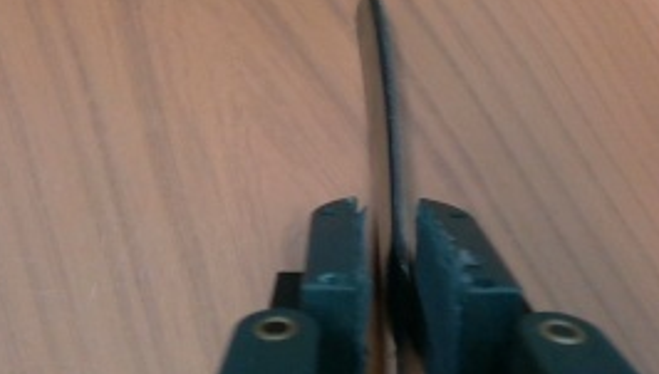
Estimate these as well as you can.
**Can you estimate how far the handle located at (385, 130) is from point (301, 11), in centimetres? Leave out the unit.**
3.8

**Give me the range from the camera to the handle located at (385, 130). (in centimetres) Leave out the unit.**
12.5

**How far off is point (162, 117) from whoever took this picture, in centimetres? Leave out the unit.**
12.7

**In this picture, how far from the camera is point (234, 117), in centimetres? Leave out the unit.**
12.6

